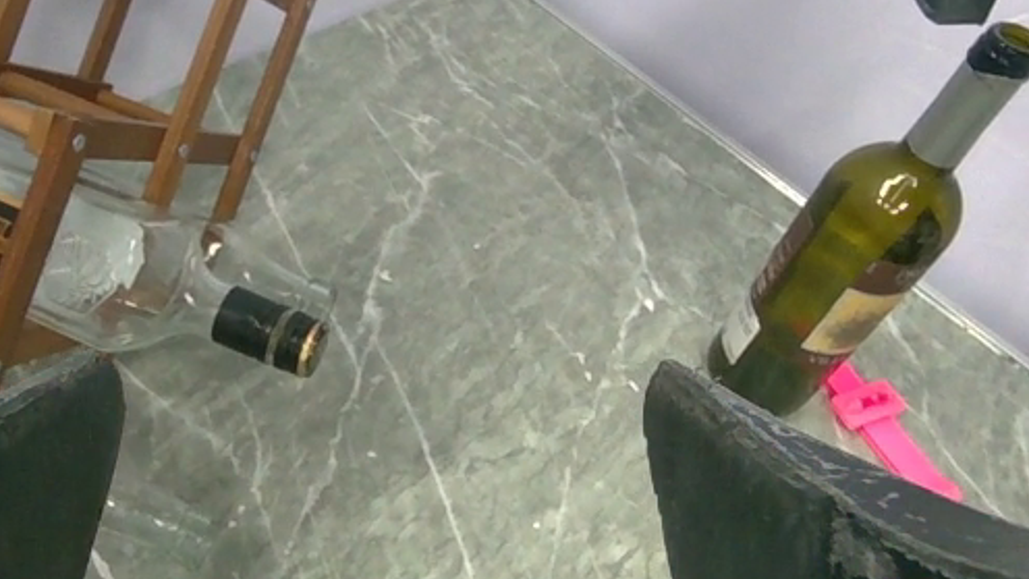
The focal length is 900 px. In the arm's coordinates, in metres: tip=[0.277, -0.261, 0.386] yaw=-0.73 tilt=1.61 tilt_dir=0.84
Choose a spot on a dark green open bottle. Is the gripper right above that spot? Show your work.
Dark green open bottle: at (847, 254)
Spot straight below the gripper: below the picture
Error right in the picture ≈ 0.275 m
Error up in the picture ≈ 0.246 m
Picture right, in the arm's axes = (cos(yaw), sin(yaw)) = (cos(-0.73), sin(-0.73)) = (0.745, -0.667)
Picture up, in the arm's axes = (-sin(yaw), cos(yaw)) = (0.667, 0.745)
Move = error right · picture right + error up · picture up = 0.275 · (0.745, -0.667) + 0.246 · (0.667, 0.745) = (0.369, 0.000) m
Goal = tip + move = (0.277, -0.261) + (0.369, 0.000) = (0.646, -0.261) m
Length of the move = √(0.369² + 0.000²) = 0.369 m
Lined up (within 0.02 m)? 0.369 ≥ 0.02, so no
